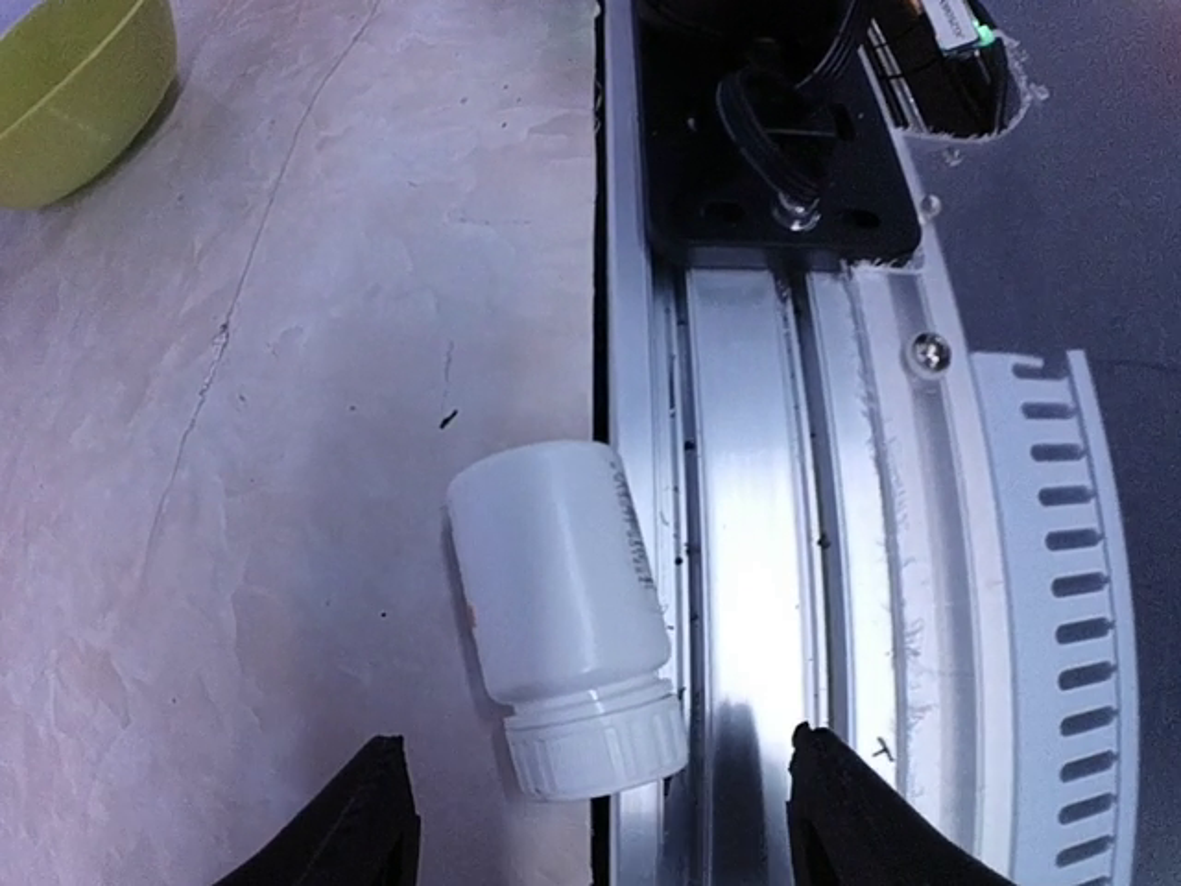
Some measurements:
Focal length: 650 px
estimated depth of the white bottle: 4.0 inches.
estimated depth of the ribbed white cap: 3.8 inches.
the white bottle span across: 1.2 inches.
